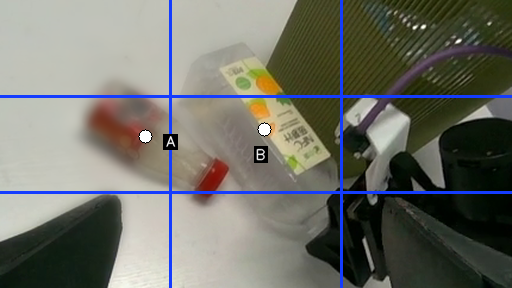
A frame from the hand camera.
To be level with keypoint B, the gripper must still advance 23.1 cm.
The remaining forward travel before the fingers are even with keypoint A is 21.6 cm.
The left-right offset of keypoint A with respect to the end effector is 11.2 cm left.
